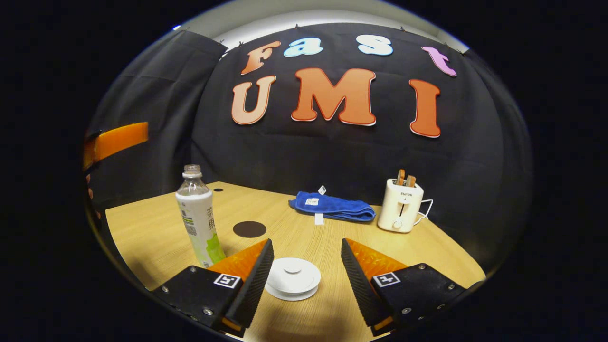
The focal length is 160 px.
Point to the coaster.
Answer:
(249, 228)

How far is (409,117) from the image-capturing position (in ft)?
1.530

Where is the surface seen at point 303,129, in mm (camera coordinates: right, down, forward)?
(-8, -228, 647)

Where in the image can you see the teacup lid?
(293, 277)

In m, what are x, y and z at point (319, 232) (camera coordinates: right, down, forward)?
(0.042, 0.185, 0.403)

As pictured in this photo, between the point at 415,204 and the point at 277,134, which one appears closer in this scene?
the point at 415,204

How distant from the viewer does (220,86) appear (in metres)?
0.787

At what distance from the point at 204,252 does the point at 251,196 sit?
1.659 feet

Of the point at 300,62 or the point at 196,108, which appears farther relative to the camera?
the point at 196,108

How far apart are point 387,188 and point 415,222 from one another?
207 millimetres

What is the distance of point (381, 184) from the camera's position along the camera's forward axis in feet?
1.910

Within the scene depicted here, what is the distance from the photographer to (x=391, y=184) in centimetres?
43.3

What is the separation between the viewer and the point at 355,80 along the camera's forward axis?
0.512 m

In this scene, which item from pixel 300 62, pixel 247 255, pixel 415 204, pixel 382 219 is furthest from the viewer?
pixel 300 62

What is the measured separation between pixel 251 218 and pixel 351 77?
74.7 centimetres

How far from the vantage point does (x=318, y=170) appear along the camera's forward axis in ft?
2.192

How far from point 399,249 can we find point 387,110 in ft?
1.823

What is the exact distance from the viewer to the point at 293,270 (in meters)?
0.162

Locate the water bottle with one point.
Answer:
(197,218)

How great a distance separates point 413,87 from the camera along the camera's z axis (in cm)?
41.8
